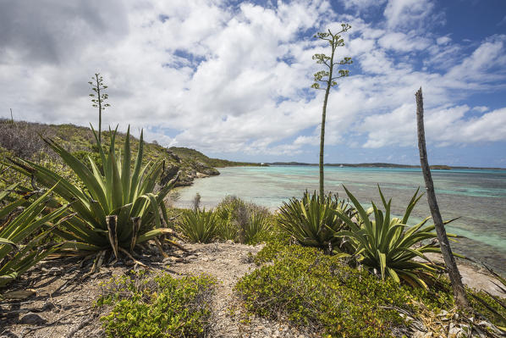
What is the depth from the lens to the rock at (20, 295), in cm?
212.3
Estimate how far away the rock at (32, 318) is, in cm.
192.5
